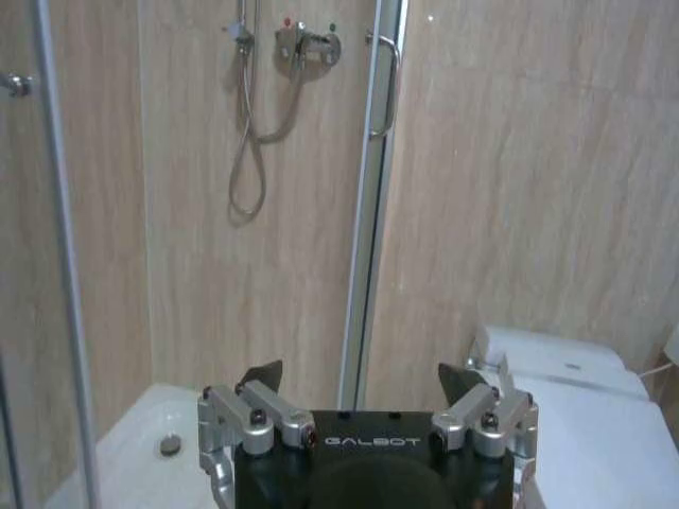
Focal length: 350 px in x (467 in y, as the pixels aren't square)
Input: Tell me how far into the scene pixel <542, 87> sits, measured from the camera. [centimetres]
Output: Roughly 110.2 centimetres from the viewpoint.
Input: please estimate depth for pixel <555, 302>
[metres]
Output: I'd say 1.242 metres.
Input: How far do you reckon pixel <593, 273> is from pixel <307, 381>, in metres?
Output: approx 1.087 metres
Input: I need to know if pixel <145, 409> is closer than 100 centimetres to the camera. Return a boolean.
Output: false
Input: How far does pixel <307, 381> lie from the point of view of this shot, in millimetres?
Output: I'd say 1387 millimetres.
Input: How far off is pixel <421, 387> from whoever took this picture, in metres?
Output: About 1.354 metres from the camera.
